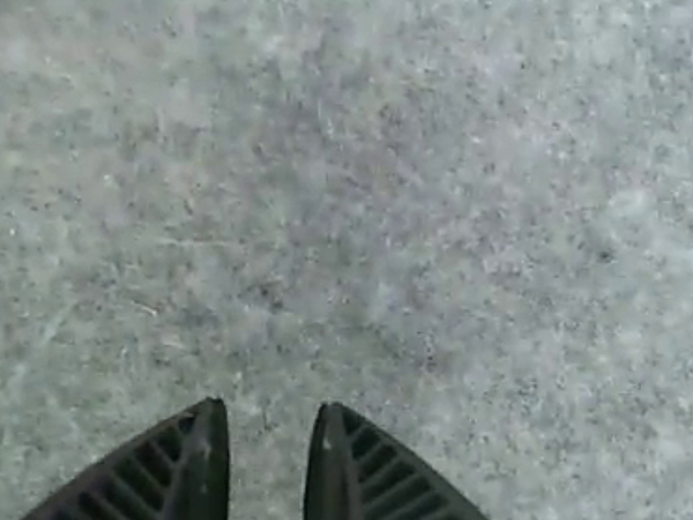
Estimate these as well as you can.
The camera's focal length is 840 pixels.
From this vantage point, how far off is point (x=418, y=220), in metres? 0.186 metres
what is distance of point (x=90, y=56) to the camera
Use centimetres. 17.0 centimetres
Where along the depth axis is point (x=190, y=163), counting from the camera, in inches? 6.7 inches
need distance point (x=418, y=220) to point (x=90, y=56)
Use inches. 3.0 inches
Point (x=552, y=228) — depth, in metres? 0.198 metres
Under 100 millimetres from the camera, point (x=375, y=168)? no
